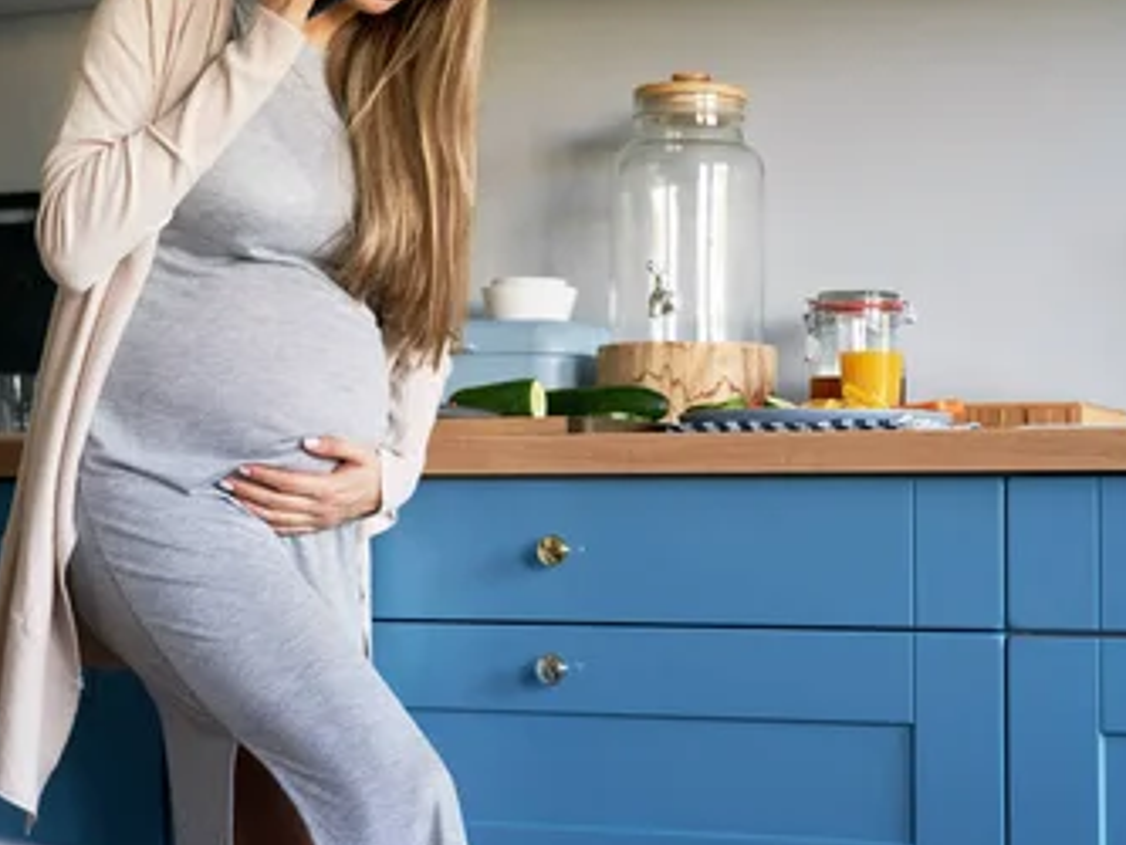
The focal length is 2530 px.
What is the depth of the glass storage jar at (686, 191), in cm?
305.9
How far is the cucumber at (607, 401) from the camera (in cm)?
267.6
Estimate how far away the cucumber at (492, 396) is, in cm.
276.0
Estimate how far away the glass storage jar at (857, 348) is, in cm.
290.6
